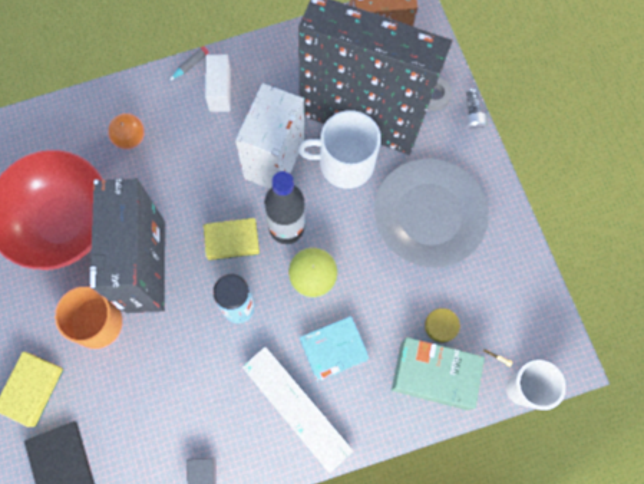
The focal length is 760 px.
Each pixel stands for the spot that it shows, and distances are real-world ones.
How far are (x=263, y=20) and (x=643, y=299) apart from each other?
140.5cm

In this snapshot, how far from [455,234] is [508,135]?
1163mm

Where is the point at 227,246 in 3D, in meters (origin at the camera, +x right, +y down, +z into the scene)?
(-0.152, 0.007, 1.208)

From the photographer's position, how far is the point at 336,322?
1183mm

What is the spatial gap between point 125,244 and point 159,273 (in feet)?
0.564

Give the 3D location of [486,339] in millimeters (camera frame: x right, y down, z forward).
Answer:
(256, 151, 1210)

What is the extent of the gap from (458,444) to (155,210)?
4.141 feet

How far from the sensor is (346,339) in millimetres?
1176

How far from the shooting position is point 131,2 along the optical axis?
240.7 cm

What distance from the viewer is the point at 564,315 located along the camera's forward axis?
1.223 meters

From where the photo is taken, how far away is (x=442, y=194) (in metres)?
1.264

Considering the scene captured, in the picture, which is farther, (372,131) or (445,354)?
(372,131)

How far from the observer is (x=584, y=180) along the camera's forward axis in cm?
228.3

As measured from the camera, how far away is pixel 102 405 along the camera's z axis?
117.1 cm

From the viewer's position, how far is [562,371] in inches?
47.28
